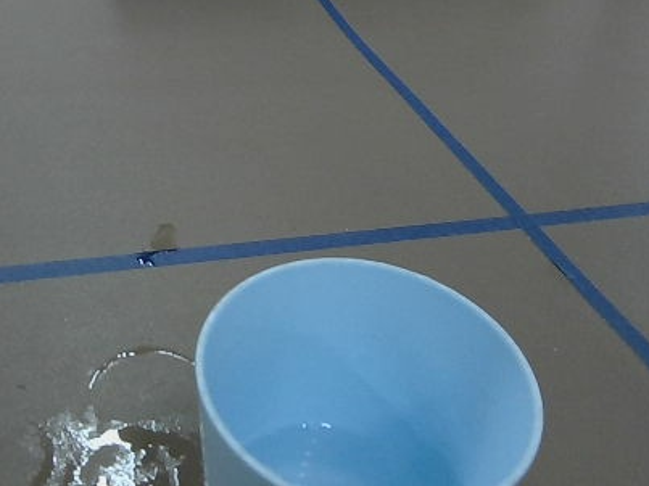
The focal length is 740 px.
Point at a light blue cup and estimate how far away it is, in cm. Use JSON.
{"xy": [371, 406], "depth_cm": 21.4}
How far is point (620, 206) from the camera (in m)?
0.389
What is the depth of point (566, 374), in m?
0.288
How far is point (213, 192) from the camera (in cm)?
36.6
